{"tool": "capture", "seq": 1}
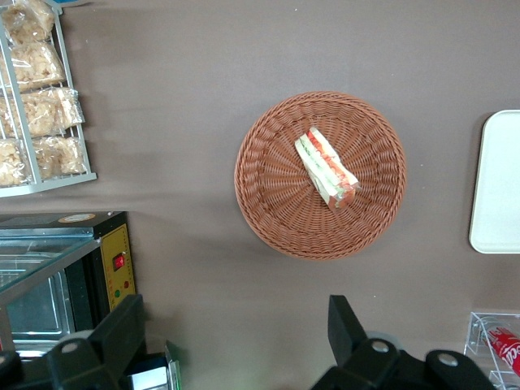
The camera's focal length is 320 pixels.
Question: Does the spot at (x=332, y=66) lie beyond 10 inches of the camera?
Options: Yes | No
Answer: Yes

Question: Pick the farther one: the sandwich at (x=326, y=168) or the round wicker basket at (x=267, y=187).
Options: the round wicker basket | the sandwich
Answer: the round wicker basket

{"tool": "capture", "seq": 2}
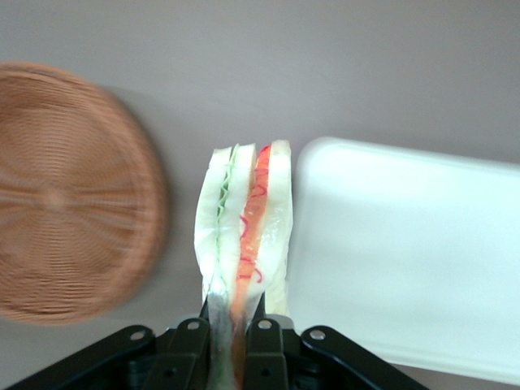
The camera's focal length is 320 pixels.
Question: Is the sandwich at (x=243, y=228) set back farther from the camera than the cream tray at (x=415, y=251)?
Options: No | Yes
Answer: No

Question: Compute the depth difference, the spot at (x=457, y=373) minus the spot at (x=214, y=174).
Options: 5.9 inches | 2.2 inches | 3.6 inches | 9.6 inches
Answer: 9.6 inches

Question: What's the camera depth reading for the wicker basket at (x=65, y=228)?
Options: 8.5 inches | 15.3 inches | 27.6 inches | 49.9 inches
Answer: 15.3 inches

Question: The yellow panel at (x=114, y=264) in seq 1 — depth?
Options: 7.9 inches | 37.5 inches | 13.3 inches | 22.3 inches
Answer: 22.3 inches

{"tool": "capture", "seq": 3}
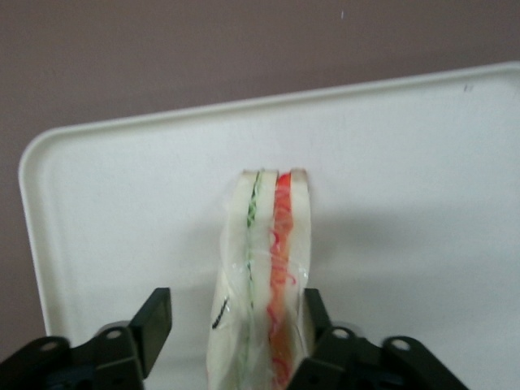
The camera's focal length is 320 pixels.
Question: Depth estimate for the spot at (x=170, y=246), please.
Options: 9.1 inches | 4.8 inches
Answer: 9.1 inches

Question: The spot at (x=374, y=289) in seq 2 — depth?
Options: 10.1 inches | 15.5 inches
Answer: 15.5 inches

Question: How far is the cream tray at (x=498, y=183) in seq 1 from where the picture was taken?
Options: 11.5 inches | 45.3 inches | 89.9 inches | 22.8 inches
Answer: 22.8 inches

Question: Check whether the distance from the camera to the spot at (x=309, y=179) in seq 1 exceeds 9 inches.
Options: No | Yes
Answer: Yes

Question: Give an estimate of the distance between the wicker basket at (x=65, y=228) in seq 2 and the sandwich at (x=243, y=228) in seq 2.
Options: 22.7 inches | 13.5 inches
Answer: 13.5 inches

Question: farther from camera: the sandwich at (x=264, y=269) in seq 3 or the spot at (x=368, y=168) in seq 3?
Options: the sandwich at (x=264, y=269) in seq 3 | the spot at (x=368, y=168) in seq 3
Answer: the spot at (x=368, y=168) in seq 3

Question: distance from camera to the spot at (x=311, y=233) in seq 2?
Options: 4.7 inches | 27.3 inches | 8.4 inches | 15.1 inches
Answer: 15.1 inches

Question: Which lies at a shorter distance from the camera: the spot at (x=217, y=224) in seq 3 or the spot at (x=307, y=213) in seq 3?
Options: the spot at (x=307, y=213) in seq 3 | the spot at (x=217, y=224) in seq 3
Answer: the spot at (x=307, y=213) in seq 3

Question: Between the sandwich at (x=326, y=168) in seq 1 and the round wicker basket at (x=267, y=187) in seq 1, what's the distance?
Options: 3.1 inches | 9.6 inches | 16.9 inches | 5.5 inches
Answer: 5.5 inches

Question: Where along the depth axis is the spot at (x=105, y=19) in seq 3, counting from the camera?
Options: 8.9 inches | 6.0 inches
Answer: 8.9 inches

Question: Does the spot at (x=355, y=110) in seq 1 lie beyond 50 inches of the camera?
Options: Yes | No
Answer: No

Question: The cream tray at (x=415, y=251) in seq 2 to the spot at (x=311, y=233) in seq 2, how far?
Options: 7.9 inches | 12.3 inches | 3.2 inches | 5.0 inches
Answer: 5.0 inches

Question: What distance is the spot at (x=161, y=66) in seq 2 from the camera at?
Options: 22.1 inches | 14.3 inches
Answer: 14.3 inches

